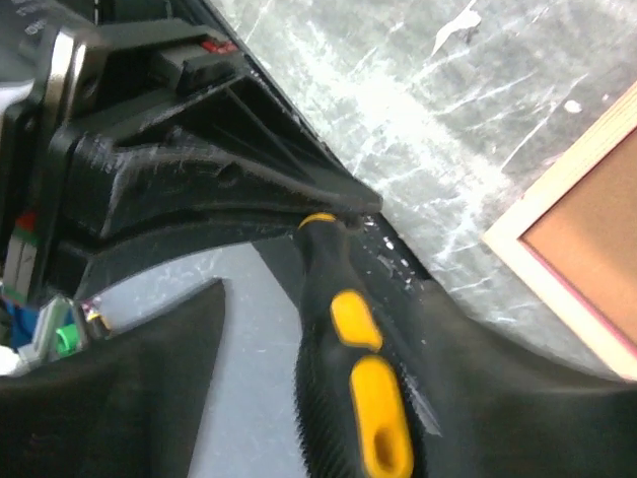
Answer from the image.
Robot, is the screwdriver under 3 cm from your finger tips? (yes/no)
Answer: no
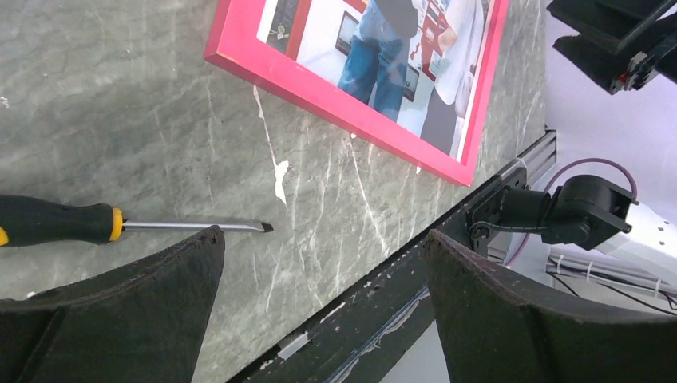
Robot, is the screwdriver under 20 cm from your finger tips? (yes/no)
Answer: yes
